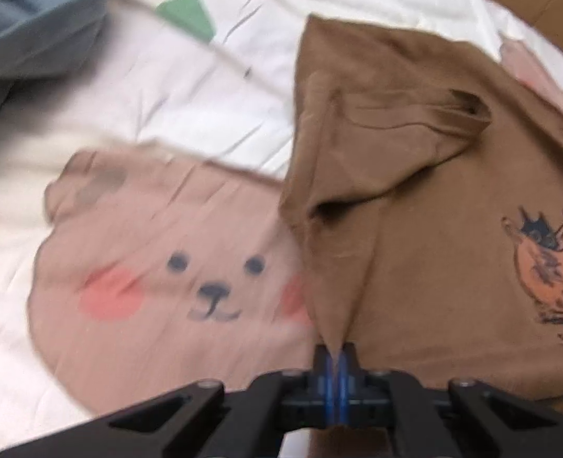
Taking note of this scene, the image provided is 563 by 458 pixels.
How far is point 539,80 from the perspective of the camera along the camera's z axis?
373 millimetres

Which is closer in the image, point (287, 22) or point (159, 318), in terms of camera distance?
point (159, 318)

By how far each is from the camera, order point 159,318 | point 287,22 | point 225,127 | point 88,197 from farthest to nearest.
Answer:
point 287,22 → point 225,127 → point 88,197 → point 159,318

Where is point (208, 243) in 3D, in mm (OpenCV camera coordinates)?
(-40, 8, 213)

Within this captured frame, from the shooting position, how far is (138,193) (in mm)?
225

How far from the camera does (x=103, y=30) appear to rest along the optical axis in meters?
0.256

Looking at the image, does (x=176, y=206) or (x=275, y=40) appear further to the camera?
(x=275, y=40)

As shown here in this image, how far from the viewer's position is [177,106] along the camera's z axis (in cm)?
25.4

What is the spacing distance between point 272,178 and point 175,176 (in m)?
0.060

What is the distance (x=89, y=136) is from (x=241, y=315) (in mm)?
153

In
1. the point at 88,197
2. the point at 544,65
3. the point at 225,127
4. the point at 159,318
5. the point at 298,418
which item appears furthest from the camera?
the point at 544,65

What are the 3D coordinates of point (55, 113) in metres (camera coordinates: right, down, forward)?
(-0.155, -0.080, 0.225)

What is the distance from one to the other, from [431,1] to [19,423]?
529 mm

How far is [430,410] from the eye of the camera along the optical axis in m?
0.070

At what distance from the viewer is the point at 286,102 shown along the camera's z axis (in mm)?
274

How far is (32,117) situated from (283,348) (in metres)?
0.223

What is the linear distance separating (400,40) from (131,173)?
0.218m

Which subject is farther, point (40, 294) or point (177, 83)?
point (177, 83)

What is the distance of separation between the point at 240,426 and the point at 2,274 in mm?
197

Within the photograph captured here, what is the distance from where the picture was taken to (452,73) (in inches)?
10.38

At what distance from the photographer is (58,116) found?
225 millimetres

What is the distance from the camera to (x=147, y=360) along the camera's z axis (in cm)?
17.3

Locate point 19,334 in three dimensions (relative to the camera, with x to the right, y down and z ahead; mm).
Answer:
(-147, 53, 172)
